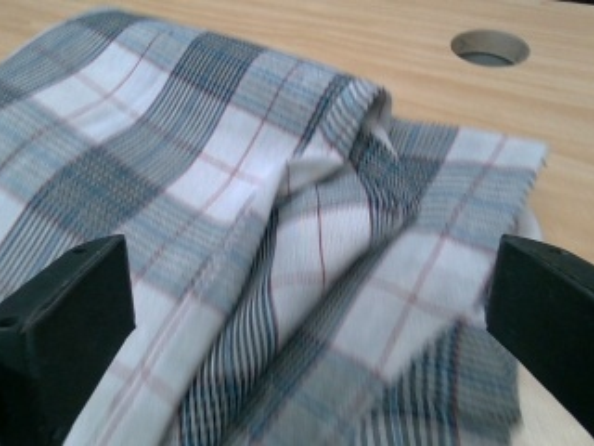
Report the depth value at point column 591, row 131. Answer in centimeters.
22.1 centimeters
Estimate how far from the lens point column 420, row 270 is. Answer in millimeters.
170 millimeters
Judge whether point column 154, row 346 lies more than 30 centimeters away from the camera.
no
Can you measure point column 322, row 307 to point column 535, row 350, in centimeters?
8.6 centimeters
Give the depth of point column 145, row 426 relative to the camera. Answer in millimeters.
136 millimeters
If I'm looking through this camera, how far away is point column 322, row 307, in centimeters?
15.9 centimeters
